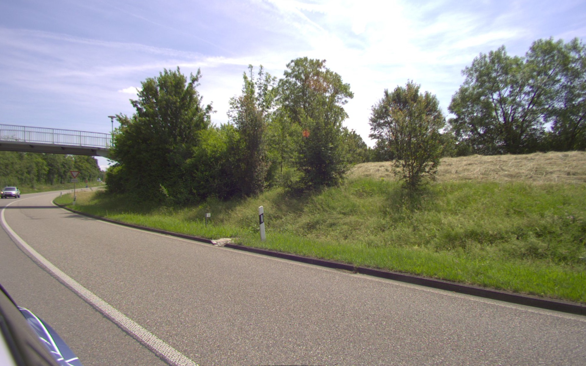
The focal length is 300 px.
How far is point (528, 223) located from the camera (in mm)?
6839

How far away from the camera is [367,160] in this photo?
18851mm

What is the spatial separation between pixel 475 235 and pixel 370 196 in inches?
160

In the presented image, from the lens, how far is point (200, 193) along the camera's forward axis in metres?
19.0

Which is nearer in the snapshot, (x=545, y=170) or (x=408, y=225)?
(x=408, y=225)

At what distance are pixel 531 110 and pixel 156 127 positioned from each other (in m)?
29.6

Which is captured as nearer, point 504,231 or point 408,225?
point 504,231

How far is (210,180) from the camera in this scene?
1713 cm

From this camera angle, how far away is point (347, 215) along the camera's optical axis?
9587 millimetres

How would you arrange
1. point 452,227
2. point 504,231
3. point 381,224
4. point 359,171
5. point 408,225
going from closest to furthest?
point 504,231, point 452,227, point 408,225, point 381,224, point 359,171

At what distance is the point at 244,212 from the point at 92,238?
4.98 metres

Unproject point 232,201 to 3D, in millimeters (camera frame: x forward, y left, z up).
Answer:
(14903, 2734, -933)

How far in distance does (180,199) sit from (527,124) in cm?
2736

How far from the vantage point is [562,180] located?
8.38 metres

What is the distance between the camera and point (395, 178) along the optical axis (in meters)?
12.8

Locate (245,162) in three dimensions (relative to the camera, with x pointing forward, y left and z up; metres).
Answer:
(15.53, 2.17, 0.97)

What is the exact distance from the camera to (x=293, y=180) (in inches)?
577

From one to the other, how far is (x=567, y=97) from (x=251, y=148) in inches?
1029

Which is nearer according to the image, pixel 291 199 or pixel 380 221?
pixel 380 221

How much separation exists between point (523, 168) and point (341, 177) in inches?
274

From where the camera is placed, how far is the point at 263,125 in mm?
15634

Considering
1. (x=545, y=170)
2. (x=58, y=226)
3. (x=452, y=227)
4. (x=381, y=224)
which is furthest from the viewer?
(x=58, y=226)

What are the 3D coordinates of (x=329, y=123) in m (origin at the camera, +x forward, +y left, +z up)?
(13.82, -1.86, 2.58)
